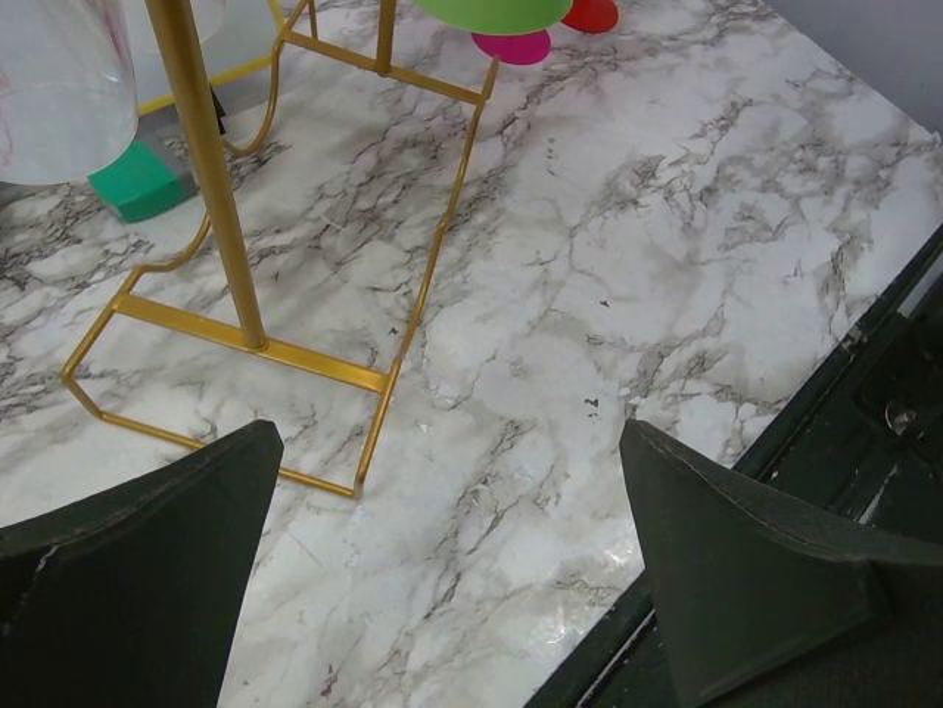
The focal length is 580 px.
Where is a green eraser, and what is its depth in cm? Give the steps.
Position in the image: (145, 183)
Opposite edges: (112, 209), (176, 158)
Size in pixels = sqrt((176 - 112)**2 + (209 - 158)**2) = 82 px
Real size ~ 5.3 cm
Depth = focal length * real size / size in pixels = 580 * 5.3 / 82 = 37.5 cm
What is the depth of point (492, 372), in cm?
37.6
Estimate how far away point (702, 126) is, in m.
0.524
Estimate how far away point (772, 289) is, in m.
0.454
